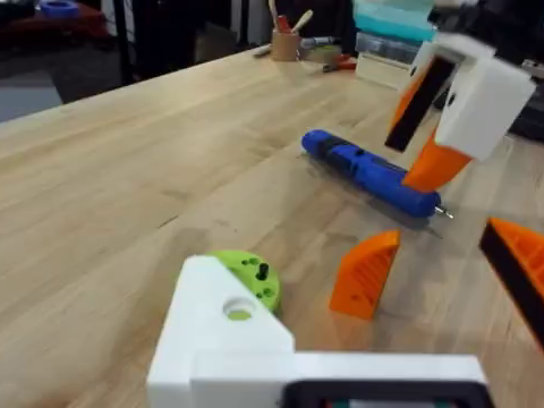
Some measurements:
From the viewpoint of this photo, pixel x=341, y=254 is 42.7cm away.
The actual distance between pixel x=401, y=203 and pixel x=103, y=84 is close to 236.2cm.
Pixel x=292, y=322 lies at roughly 35.1cm from the camera.
Straight-line distance, pixel x=499, y=324 to pixel x=292, y=322: 19.1cm.
